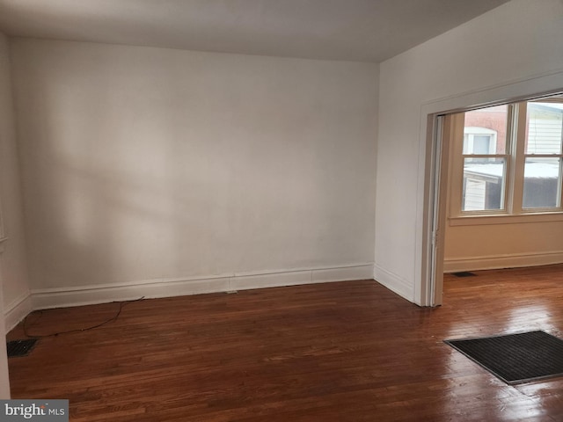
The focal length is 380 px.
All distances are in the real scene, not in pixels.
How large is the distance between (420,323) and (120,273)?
3098mm

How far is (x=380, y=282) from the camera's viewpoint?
15.5 ft

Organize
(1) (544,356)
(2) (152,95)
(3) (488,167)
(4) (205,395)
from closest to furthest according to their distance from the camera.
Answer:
(4) (205,395), (1) (544,356), (2) (152,95), (3) (488,167)

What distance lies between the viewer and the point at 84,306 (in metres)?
3.98

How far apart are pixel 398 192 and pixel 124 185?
3.00m

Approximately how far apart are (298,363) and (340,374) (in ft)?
1.06

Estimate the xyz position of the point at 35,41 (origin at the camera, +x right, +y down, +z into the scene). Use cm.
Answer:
(-237, -163, 367)

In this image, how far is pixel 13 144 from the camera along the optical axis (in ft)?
12.0

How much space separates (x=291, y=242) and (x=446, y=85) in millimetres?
2337

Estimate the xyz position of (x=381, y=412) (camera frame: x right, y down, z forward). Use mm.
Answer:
(599, 1211, 2285)

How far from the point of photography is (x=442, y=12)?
300cm

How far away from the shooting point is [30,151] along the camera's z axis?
3764mm

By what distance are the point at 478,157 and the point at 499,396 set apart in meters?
3.61

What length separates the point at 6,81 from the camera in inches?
140

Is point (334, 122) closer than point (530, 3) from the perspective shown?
No

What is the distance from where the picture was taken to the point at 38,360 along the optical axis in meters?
2.88

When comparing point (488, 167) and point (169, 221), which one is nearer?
point (169, 221)

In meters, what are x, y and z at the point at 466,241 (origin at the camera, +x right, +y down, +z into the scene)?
(2.55, 0.42, 5.25)

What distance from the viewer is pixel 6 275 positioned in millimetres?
3451

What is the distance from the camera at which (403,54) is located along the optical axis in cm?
411

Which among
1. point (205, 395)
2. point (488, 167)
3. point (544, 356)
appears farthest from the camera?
point (488, 167)

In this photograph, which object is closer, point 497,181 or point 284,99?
point 284,99

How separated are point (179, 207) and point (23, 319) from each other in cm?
182
